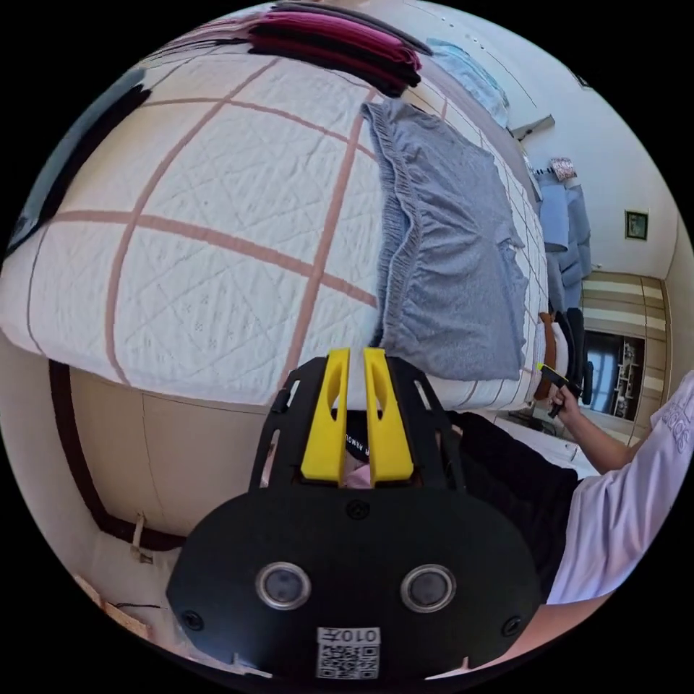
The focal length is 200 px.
What distance separates the point at (519, 308) from the camera, in centimeters? Answer: It's about 47.6 cm away.
Distance from the point at (196, 350) to the point at (520, 290), in centimeters? Answer: Approximately 76.5 cm.
Farther one, the point at (392, 181) or the point at (520, 290)? Answer: I'd go with the point at (520, 290).
Work out which of the point at (269, 311) and the point at (430, 292) is closer to the camera. Answer: The point at (269, 311), I think.
Please compute the straight-line distance between the point at (430, 292) and the point at (294, 340). Use centimeters. Answer: About 19.2 cm, straight-line.
Along the viewing direction, how far away is the point at (196, 350), in centimeters? Answer: Close to 15.9 cm.
What's the depth to the point at (294, 340), in centimeters? Answer: Depth: 19.9 cm.
